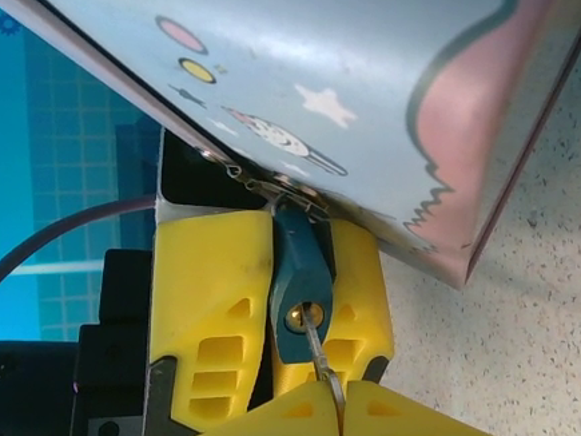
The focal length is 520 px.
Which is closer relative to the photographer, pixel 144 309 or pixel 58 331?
pixel 144 309

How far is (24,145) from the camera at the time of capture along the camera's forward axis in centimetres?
72.6

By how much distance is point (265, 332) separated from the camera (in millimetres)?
123

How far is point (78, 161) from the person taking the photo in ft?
2.408

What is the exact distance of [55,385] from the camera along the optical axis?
223 mm

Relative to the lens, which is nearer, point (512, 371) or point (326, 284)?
point (326, 284)

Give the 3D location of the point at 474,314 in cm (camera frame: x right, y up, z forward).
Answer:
(11.1, -5.8, 30.7)

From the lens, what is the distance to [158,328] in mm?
118

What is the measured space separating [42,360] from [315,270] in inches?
6.82

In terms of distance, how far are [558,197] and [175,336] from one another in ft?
0.595

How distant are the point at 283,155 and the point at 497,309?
223 millimetres

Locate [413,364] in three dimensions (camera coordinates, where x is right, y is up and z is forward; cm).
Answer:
(10.1, -12.0, 42.1)

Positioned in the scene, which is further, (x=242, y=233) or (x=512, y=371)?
(x=512, y=371)

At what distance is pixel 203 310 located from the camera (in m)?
0.113

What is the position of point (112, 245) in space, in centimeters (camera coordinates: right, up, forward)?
(-24.3, -3.8, 74.2)

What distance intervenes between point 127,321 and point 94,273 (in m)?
0.607

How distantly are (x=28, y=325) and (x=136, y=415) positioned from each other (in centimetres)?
64.1

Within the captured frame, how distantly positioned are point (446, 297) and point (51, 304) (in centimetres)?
57.8

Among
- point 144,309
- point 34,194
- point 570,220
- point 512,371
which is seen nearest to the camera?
point 144,309

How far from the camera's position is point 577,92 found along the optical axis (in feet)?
0.677

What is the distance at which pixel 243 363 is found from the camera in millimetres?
122

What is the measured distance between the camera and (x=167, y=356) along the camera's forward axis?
0.383ft

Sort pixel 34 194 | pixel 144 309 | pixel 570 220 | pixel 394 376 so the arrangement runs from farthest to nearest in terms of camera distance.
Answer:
pixel 34 194 → pixel 394 376 → pixel 570 220 → pixel 144 309
